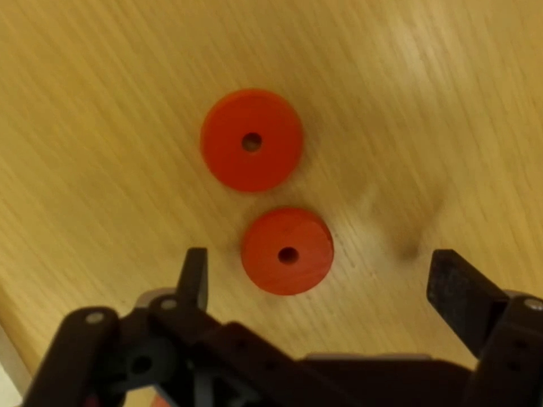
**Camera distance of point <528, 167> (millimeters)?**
Somewhere near 163 millimeters.

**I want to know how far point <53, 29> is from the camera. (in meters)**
Around 0.133 meters.

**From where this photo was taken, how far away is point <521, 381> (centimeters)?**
About 8.4 centimeters from the camera.

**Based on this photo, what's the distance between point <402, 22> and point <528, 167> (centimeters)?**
I get 7.3 centimeters.

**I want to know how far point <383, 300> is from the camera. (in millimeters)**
It's 180 millimeters away.

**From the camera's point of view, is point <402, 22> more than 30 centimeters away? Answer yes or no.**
No.

